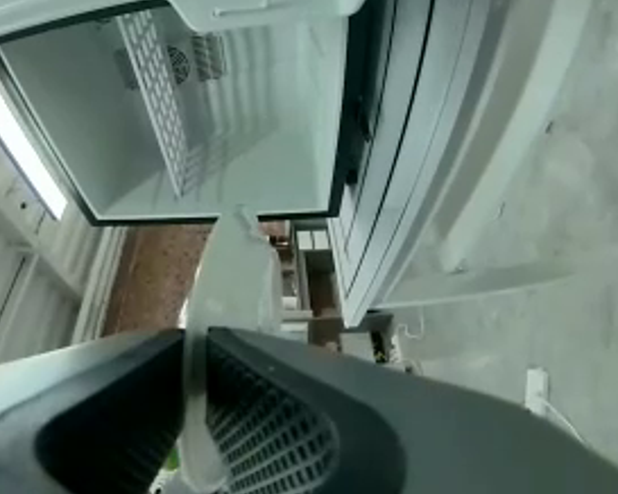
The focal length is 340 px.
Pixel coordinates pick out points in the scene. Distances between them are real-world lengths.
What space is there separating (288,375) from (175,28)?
0.584 m

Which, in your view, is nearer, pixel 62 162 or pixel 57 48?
pixel 57 48

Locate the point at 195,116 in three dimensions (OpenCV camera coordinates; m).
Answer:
(-0.222, -0.262, 0.631)

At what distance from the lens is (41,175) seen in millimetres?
1898

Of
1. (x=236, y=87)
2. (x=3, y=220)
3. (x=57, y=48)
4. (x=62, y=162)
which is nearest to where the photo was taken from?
(x=57, y=48)

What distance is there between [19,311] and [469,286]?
114.81 inches

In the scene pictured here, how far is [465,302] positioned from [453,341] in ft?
0.851

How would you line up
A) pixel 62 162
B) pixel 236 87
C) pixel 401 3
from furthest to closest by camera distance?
pixel 236 87
pixel 62 162
pixel 401 3

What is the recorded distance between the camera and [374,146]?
1.541ft

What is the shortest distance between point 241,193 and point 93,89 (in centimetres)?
32.7

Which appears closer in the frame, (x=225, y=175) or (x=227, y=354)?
(x=227, y=354)

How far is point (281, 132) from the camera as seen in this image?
0.675 metres

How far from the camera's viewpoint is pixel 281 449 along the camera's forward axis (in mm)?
82

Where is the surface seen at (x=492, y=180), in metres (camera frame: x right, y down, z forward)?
(0.305, -0.097, 0.561)

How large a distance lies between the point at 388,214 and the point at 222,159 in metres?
0.343

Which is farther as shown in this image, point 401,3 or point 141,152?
point 141,152

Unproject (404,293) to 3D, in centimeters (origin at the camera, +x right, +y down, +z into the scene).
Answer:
(19.2, 9.5, 72.7)

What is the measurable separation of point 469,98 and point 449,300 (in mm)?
521

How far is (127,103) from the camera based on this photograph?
56.4cm

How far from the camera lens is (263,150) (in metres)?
0.650

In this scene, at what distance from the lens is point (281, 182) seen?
2.004 ft

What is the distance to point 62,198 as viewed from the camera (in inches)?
85.70

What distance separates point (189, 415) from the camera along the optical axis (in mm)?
111
